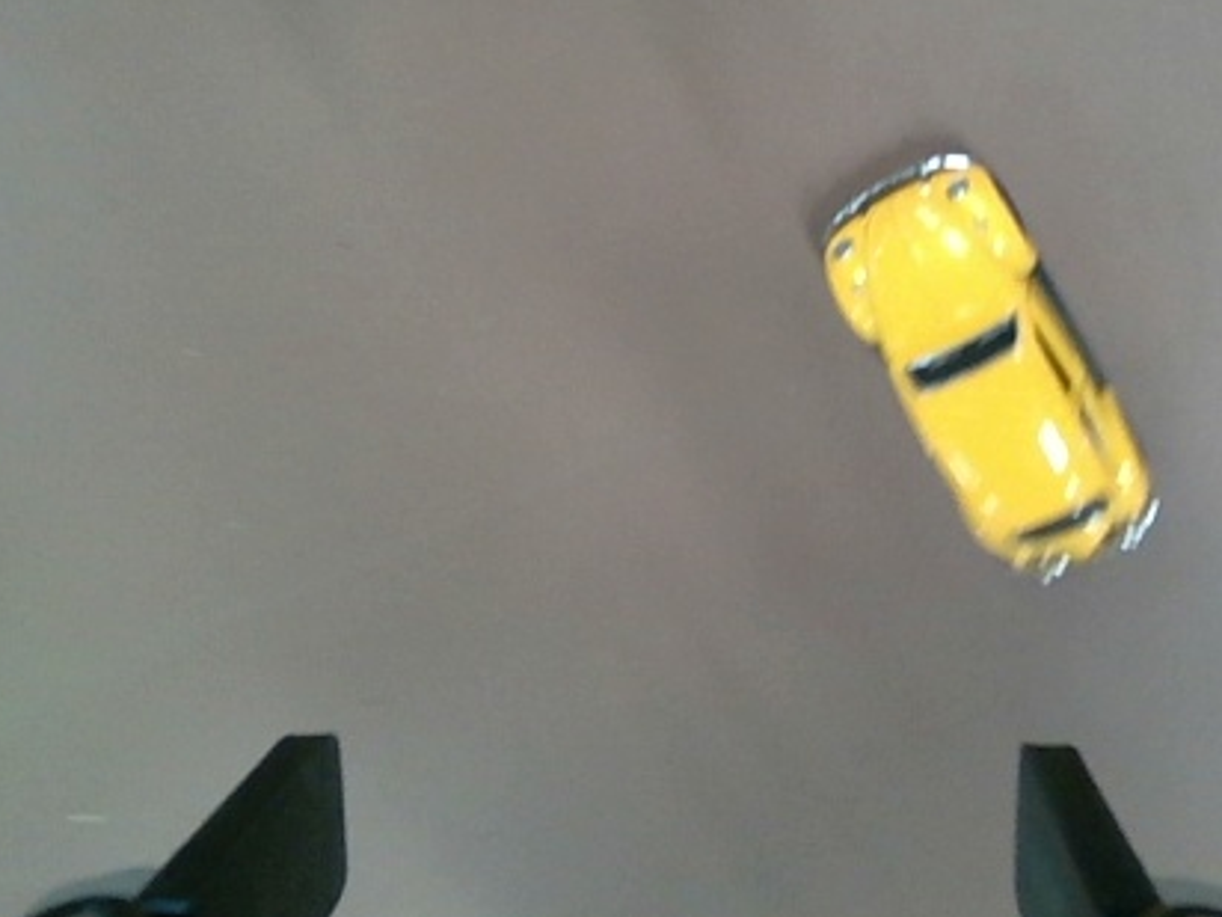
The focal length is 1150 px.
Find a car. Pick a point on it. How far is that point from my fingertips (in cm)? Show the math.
Where the fingertips would meet: pixel (691, 767), depth ≈ 16.4 cm
Car: pixel (995, 408), depth ≈ 26.7 cm
Forward = object depth − fingertip depth = 26.7 − 16.4 = 10.3 cm
Right of the fingertips ≈ 6.4 cm
Down from the fingertips ≈ -4.6 cm
Total distance = √(forward² + right² + down²) = √(10.3² + 6.4² + (-4.6)²) = 13.0 cm
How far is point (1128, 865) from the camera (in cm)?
11.8
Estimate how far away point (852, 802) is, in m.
0.354
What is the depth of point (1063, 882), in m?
0.123
